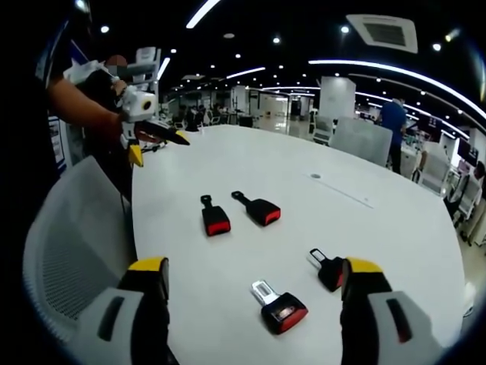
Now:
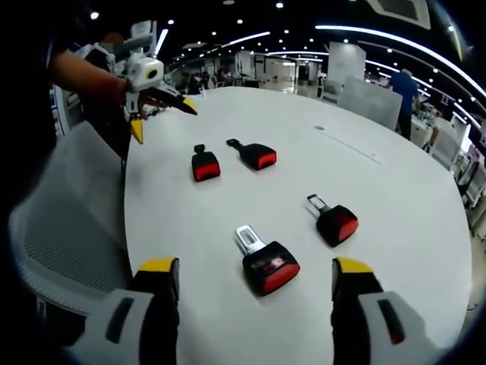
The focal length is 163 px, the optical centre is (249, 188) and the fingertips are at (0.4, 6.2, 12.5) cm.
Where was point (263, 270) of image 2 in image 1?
[279, 316]
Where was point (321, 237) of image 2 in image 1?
[322, 284]
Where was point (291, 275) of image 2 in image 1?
[302, 317]
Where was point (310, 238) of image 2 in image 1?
[313, 286]
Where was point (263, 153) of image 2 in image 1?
[269, 210]
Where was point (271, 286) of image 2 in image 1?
[287, 328]
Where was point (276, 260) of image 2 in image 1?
[289, 307]
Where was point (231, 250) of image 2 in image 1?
[250, 302]
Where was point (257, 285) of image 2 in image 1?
[275, 328]
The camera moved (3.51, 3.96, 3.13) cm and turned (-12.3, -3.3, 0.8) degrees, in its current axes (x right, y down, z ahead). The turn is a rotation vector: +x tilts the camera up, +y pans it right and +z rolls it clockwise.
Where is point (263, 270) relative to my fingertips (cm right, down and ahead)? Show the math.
In image 1: (279, 316)
Lens distortion: too large to triangulate
Depth ≈ 14.0 cm
Right of the camera ≈ 1.3 cm
Down from the camera ≈ 7.7 cm
From the fingertips = (right, down, depth) - fingertips = (1.3, 7.7, 14.0) - (0.4, 6.2, 12.5) = (0.9, 1.5, 1.5) cm
Between the fingers? maybe
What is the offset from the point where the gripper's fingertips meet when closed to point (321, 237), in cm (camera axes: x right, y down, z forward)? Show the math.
In image 1: (322, 284)
Lens distortion: too large to triangulate
Depth ≈ 19.6 cm
Right of the camera ≈ 9.6 cm
Down from the camera ≈ 6.5 cm
From the fingertips = (right, down, depth) - fingertips = (9.6, 6.5, 19.6) - (0.4, 6.2, 12.5) = (9.2, 0.3, 7.1) cm
Between the fingers? no
